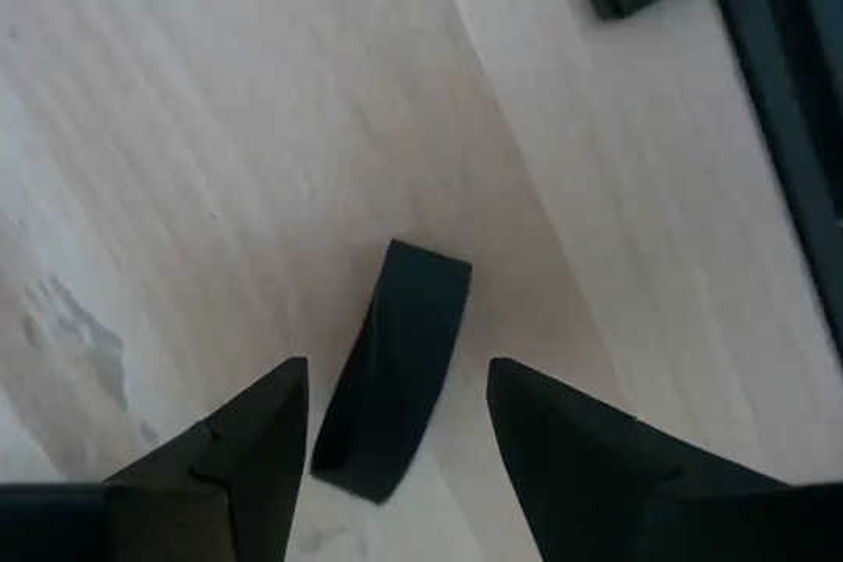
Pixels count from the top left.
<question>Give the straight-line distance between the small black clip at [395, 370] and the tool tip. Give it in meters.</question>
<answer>0.003 m.</answer>
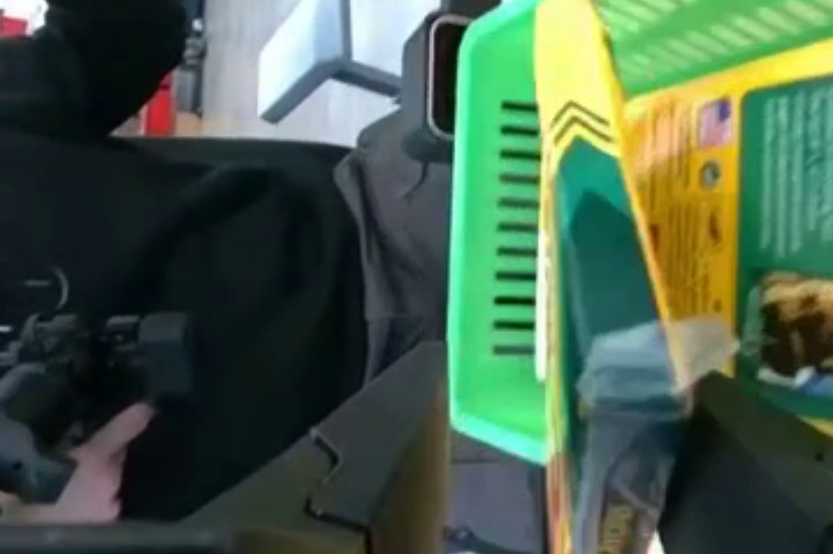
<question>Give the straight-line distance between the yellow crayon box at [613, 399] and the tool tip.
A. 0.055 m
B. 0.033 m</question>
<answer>B. 0.033 m</answer>
